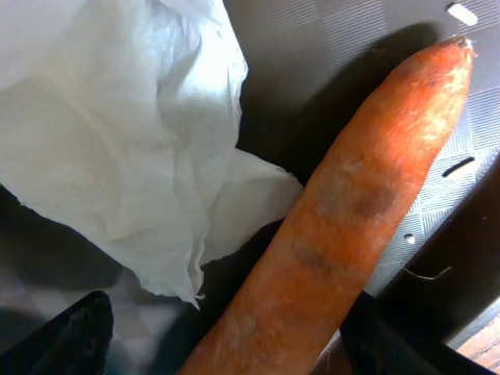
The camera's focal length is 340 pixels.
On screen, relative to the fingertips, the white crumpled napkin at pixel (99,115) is higher.
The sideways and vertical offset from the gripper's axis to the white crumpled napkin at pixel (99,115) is 25mm left and 55mm up.
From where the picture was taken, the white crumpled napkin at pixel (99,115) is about 70mm away.
